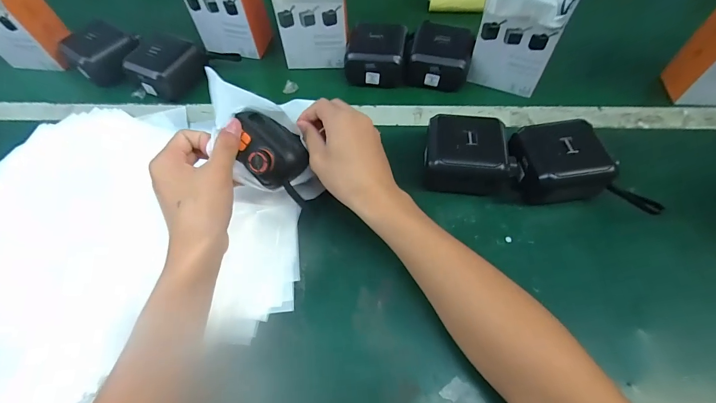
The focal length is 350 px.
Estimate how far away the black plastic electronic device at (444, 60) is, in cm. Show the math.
Edges: (446, 25), (433, 89)
Actual span ≈ 9.7 cm
Span in pixels = sqrt((446 - 433)^2 + (89 - 25)^2) = 65 px
Distance from the camera = focal length * actual span / span in pixels = 350 * 9.7 / 65 = 52.2 cm
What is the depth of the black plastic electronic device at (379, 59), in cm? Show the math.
Edges: (375, 23), (375, 86)
Actual span ≈ 9.5 cm
Span in pixels = 86 - 23 = 63 px
Distance from the camera = focal length * actual span / span in pixels = 350 * 9.5 / 63 = 52.8 cm
